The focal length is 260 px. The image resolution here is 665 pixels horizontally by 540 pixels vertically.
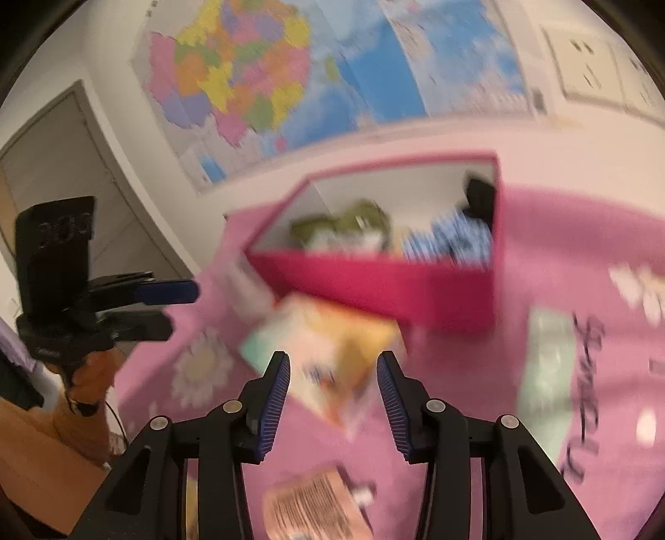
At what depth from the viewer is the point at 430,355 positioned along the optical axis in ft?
0.692

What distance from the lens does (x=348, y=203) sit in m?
0.383

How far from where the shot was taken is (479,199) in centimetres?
20.6

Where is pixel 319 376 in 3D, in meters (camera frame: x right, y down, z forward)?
(-0.010, 0.059, 0.174)

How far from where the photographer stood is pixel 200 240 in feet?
3.496

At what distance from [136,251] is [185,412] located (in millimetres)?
1331

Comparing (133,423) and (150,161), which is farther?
(150,161)

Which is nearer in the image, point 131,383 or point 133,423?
point 133,423

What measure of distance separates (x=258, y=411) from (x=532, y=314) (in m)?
0.237

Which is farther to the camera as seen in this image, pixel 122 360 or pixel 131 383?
pixel 122 360

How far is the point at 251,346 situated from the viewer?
0.226 metres

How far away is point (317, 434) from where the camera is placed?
0.196m

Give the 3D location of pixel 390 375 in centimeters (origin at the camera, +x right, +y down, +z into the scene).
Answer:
(2.3, 3.3, 9.8)

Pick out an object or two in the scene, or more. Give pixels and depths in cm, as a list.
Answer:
- flat orange-and-teal pack [332, 345]: 19.0 cm
- coloured wall map [257, 79]: 30.8 cm

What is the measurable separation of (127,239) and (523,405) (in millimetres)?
1652

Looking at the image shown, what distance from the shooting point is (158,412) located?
28.2 cm

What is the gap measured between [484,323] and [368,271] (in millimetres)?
105

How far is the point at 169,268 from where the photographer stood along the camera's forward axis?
1.305 meters
